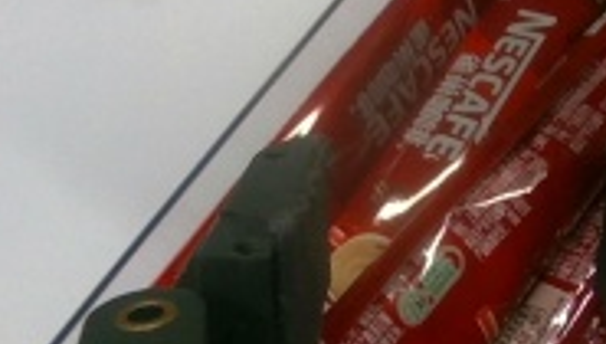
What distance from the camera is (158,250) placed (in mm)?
193

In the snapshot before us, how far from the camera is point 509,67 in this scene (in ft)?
0.419

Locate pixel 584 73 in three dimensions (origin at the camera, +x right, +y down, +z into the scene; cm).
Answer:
(4.9, -1.7, 11.7)

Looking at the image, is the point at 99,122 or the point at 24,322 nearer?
the point at 24,322

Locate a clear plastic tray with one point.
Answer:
(283,99)

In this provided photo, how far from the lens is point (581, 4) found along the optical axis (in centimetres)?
13.2

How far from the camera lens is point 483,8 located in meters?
0.142

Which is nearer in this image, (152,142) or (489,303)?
(489,303)

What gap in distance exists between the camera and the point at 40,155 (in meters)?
0.216

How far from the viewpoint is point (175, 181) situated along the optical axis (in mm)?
206

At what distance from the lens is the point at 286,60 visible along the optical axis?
0.231 metres

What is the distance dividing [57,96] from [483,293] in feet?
0.544

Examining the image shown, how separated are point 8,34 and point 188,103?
0.072 metres

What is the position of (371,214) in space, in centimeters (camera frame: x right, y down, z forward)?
(1.2, 0.7, 12.1)

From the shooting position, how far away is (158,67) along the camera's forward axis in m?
0.234

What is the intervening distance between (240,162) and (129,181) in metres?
0.031

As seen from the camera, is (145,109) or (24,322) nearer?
(24,322)

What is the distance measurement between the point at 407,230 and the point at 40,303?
0.374 ft
